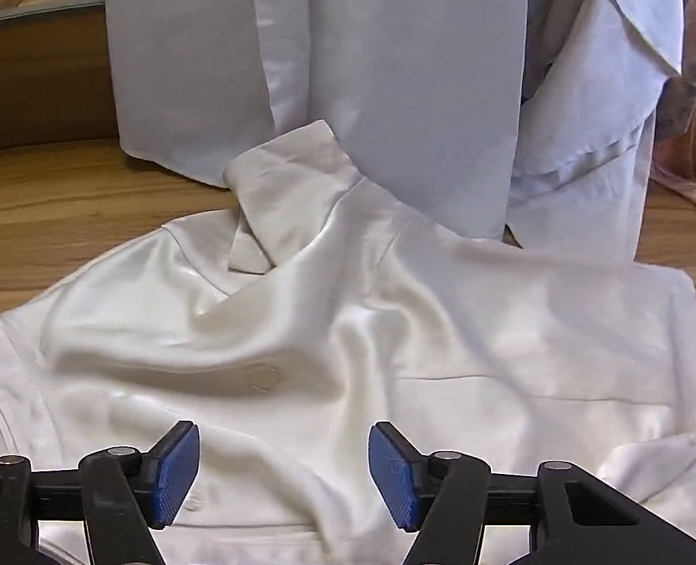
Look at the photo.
Q1. In terms of distance from the camera, does pixel 296,204 exceed pixel 585,268?
1: Yes
2: No
A1. 2

Q2. What depth does the camera see pixel 282,524 at?
1: 49.9 cm
2: 23.8 cm
3: 219.1 cm
4: 104.6 cm
A2. 2

Q3. need distance pixel 462,195 to pixel 296,204
1: 21.8 cm
2: 34.8 cm
3: 13.7 cm
4: 55.6 cm
A3. 3

Q4. Quick one: depth of pixel 254,171?
1: 35.1 cm
2: 70.8 cm
A4. 1

Q5. Camera-to-pixel 194,225 range?
1: 23.3 cm
2: 9.9 cm
3: 15.2 cm
4: 35.8 cm
A5. 4

